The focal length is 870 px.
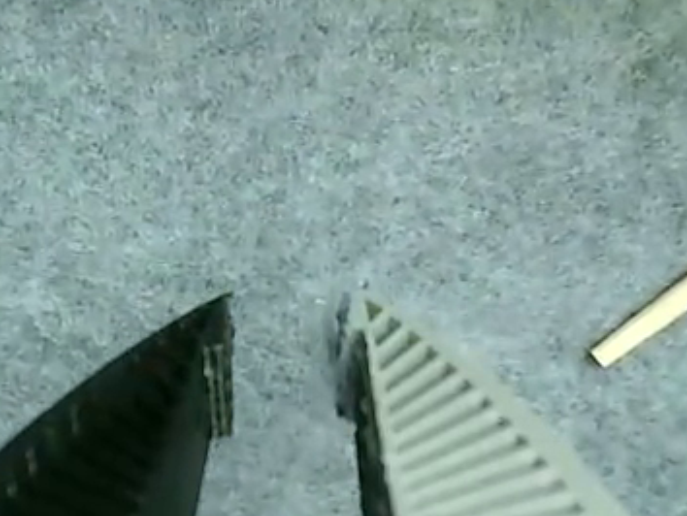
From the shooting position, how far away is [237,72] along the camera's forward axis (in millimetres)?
165

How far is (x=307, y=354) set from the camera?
18.4cm

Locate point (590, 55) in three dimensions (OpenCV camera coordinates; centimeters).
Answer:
(4.8, -3.9, 17.1)

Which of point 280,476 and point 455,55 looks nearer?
point 455,55

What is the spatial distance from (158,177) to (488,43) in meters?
0.069

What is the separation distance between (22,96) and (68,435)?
8.7cm

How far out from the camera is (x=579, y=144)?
17.6cm

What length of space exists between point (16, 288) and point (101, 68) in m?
0.048

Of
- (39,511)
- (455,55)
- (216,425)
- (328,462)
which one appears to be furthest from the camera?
(328,462)

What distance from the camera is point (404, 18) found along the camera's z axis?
0.541 ft

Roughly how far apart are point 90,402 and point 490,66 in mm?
102

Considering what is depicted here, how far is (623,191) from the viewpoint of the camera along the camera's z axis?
0.592 ft

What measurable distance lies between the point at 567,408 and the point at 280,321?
0.214 ft

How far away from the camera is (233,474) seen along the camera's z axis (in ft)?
0.632

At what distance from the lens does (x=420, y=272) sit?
0.180m

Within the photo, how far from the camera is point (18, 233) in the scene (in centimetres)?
17.1

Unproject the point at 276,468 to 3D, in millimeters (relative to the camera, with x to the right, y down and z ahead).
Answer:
(-15, 45, 193)

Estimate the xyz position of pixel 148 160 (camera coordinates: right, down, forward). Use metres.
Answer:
(-0.038, -0.019, 0.169)

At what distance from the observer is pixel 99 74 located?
16.3 centimetres

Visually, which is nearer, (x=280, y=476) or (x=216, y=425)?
(x=216, y=425)

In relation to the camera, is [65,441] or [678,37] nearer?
[65,441]

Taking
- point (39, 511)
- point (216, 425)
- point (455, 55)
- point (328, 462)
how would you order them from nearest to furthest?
1. point (39, 511)
2. point (216, 425)
3. point (455, 55)
4. point (328, 462)

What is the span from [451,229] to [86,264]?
74 millimetres
